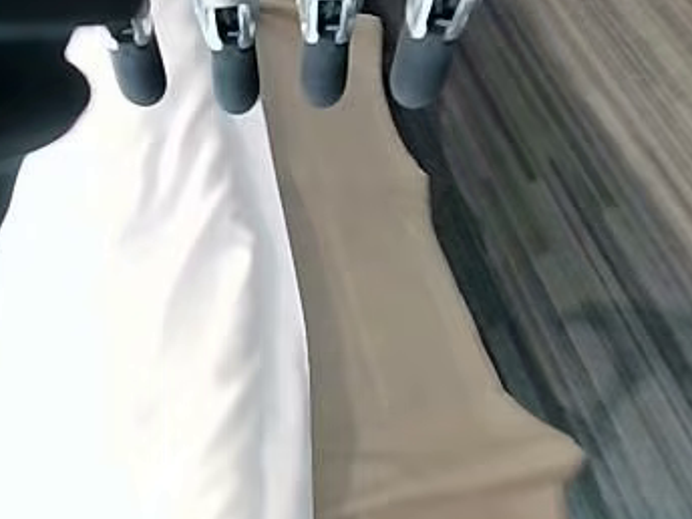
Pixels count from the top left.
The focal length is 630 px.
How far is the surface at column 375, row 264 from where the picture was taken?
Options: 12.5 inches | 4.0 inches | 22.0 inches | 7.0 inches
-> 22.0 inches
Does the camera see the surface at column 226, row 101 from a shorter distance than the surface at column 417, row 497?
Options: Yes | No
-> Yes
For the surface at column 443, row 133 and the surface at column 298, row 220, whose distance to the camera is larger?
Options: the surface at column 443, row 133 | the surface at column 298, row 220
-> the surface at column 443, row 133
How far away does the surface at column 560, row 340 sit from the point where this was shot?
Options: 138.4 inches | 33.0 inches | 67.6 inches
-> 33.0 inches
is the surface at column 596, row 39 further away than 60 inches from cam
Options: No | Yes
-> No
